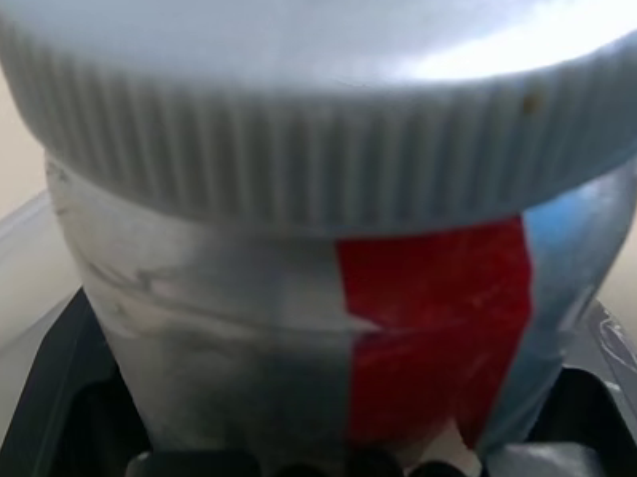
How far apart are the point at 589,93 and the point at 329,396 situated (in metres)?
0.04

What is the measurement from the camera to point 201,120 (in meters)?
0.05

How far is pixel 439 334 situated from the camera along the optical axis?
60 mm

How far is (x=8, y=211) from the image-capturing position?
25.6 centimetres

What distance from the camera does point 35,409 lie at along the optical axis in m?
0.08

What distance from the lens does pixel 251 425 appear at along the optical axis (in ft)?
0.22

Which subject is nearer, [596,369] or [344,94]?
[344,94]

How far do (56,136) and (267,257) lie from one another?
22mm

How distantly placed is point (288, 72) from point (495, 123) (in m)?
0.02

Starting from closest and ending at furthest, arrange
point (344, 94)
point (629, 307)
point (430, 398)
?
1. point (344, 94)
2. point (430, 398)
3. point (629, 307)

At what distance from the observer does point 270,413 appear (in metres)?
0.07

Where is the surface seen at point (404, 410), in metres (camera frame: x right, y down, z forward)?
(0.008, 0.017, 0.065)

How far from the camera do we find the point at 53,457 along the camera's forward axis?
0.07 metres

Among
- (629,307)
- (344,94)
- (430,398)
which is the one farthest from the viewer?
(629,307)

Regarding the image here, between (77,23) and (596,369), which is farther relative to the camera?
(596,369)

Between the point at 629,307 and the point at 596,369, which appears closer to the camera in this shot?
the point at 596,369

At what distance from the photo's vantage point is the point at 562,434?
0.290 feet

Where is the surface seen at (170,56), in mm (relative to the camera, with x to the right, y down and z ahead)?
(-11, -14, 46)

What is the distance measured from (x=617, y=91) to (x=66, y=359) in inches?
2.80

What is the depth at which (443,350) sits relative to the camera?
61 millimetres

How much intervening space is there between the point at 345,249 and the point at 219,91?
18 millimetres

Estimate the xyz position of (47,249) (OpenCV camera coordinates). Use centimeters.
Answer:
(-10.9, 0.5, 24.6)
